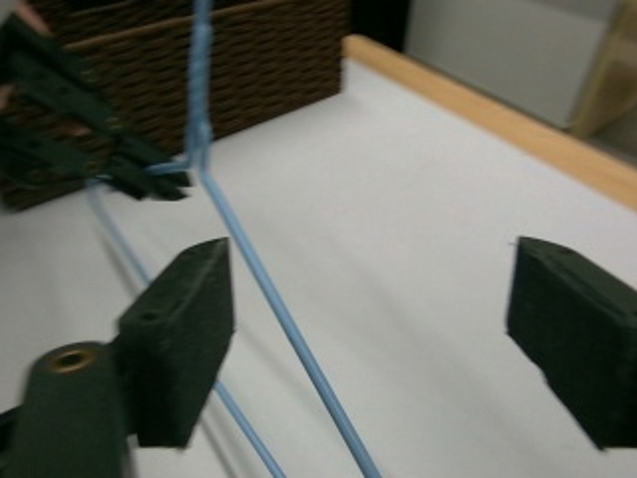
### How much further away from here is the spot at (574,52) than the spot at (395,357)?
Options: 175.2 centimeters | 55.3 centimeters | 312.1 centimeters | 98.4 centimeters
98.4 centimeters

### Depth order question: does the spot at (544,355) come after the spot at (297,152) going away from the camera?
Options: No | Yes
No

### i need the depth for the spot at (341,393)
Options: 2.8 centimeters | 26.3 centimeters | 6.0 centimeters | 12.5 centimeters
26.3 centimeters

